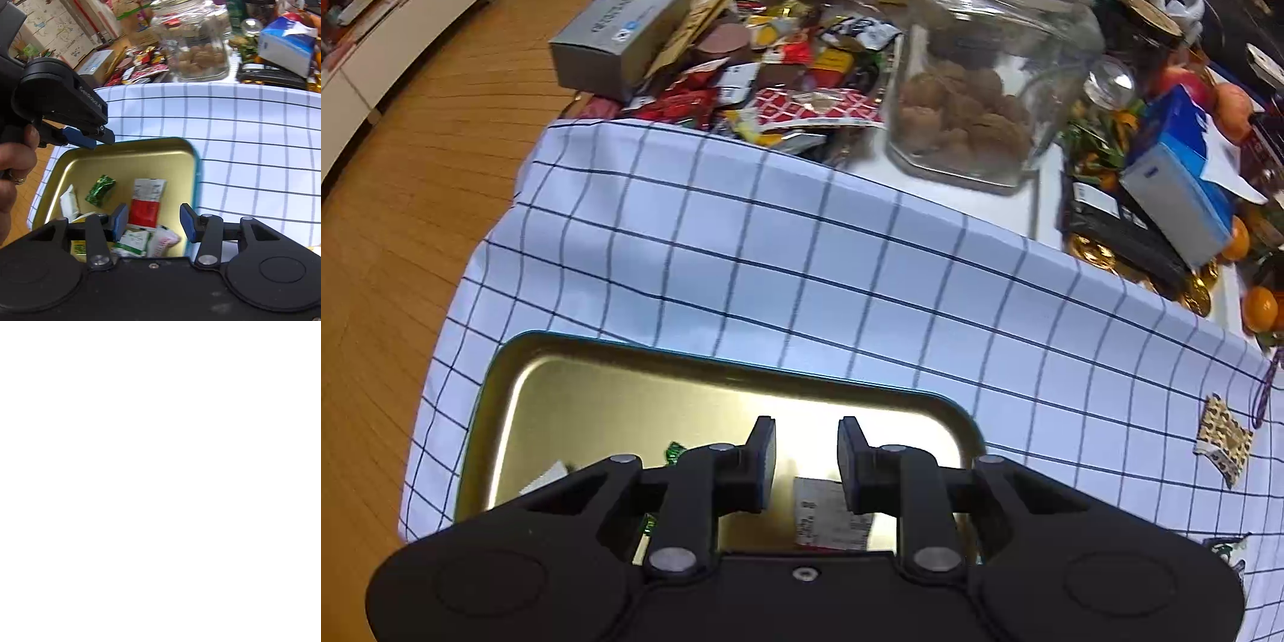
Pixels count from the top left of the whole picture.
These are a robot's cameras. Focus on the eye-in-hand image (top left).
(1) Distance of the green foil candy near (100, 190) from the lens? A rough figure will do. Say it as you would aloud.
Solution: thirty centimetres
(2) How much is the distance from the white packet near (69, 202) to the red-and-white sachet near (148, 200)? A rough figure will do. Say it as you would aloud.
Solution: sixteen centimetres
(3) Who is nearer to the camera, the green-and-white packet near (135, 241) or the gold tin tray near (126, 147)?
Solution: the green-and-white packet
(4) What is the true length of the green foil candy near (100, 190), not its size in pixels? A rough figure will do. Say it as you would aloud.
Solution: six centimetres
